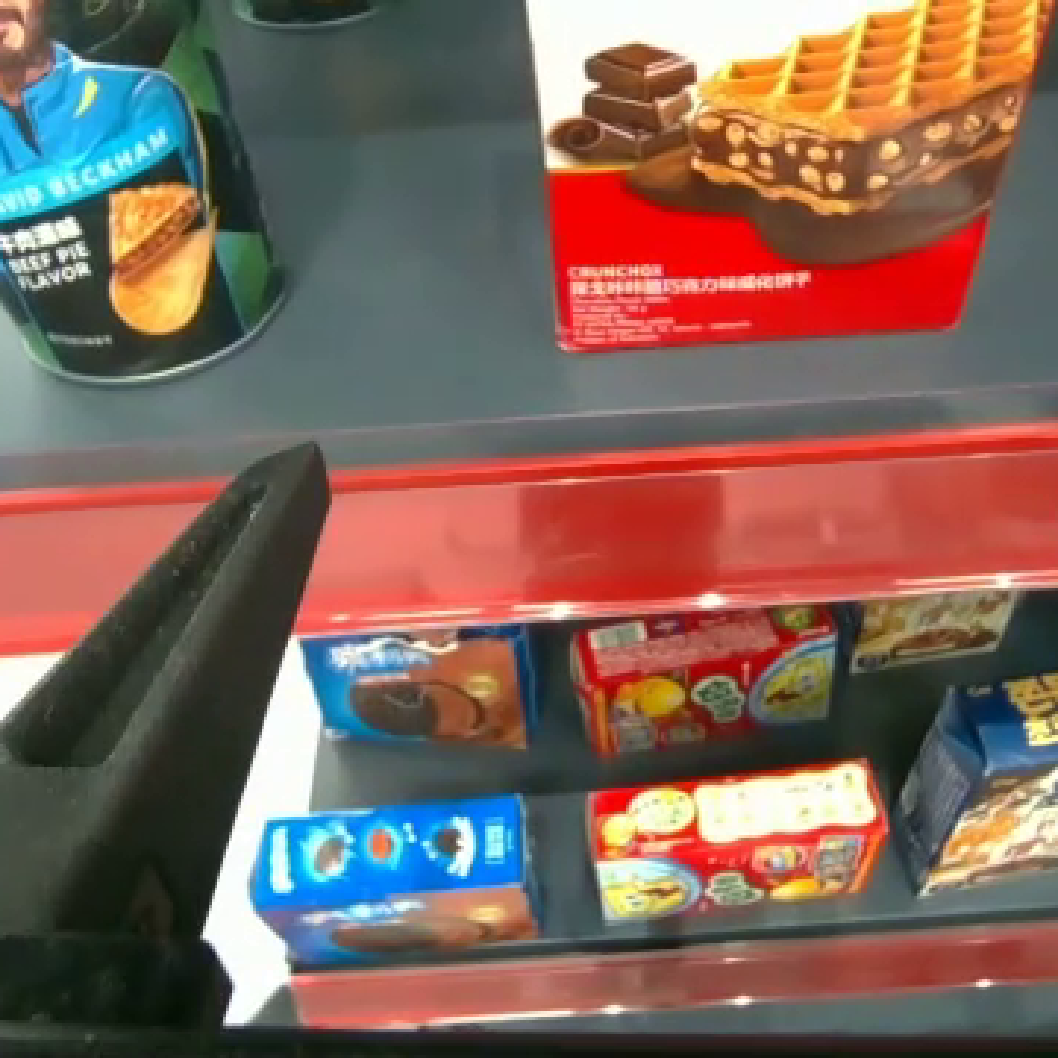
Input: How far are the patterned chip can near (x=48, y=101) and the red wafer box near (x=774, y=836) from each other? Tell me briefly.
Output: Looks like 0.419 metres.
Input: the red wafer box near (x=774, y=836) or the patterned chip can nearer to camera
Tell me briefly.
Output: Closer: the patterned chip can
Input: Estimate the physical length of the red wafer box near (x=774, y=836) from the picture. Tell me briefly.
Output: 0.145 metres, roughly.
